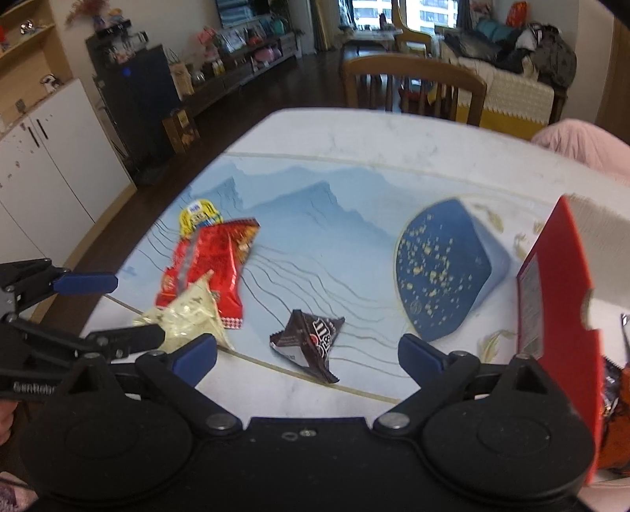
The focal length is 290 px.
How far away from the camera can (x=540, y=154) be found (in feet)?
1.224

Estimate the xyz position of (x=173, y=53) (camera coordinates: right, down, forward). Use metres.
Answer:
(-1.262, -1.988, 1.960)

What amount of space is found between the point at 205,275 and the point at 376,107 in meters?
2.466

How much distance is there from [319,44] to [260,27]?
1.154m

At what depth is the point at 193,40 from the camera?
2096 mm

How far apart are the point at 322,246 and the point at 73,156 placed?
1.830 metres

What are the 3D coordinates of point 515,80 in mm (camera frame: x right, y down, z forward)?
(1213, -1105, 1133)

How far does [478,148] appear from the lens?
388 millimetres

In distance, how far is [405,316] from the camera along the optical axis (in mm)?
242

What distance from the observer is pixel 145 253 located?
0.331 meters

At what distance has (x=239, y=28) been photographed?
2599 millimetres

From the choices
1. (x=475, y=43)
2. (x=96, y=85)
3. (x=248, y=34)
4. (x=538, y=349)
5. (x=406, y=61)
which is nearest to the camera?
(x=538, y=349)

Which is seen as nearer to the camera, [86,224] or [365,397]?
[365,397]

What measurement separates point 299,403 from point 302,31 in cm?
482.5

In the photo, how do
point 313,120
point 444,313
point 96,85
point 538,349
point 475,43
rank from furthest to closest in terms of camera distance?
1. point 475,43
2. point 96,85
3. point 313,120
4. point 444,313
5. point 538,349

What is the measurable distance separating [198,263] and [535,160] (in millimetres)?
526

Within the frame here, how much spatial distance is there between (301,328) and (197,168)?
6.321ft

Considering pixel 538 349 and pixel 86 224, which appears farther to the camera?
pixel 86 224

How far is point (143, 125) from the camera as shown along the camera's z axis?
1697 mm

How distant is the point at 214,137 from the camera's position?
2.094 metres

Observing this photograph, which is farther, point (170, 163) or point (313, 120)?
point (170, 163)

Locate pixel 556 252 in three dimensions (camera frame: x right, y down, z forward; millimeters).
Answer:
(189, -12, 166)

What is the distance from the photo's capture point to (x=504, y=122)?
1.373 m
